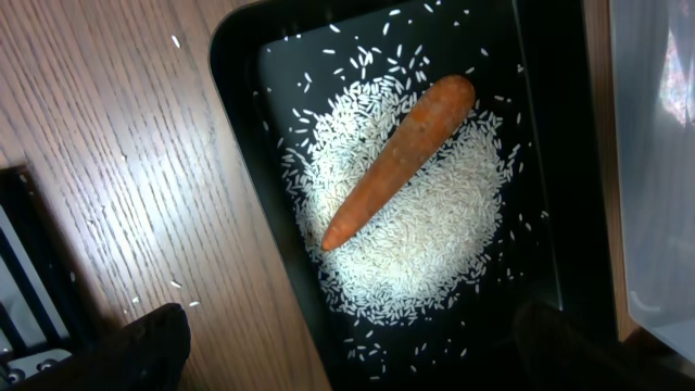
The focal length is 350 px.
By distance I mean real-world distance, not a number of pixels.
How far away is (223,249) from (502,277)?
0.20m

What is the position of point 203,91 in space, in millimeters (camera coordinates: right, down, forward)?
(-85, -61, 205)

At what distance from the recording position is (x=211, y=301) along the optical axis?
0.24 m

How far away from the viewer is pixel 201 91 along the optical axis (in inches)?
8.05

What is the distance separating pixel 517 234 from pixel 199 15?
0.799 feet

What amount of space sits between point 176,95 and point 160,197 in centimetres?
6.3

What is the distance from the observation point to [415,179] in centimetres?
22.8

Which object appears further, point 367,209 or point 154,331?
point 367,209

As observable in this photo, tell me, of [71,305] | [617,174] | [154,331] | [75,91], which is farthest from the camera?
[617,174]

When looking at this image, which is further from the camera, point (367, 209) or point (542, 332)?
point (367, 209)

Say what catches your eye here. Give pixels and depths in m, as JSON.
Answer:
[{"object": "black tray", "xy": [544, 163], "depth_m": 0.234}]

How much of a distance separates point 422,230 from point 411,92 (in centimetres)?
9.0

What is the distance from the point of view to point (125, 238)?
22.1 centimetres

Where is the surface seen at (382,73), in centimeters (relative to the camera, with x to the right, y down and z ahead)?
(1.9, -7.3, 21.0)

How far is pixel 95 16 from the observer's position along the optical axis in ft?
0.62

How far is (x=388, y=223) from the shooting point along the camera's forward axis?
9.18 inches

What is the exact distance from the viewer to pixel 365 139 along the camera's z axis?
0.716 ft

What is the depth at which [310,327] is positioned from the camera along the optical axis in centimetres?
22.6
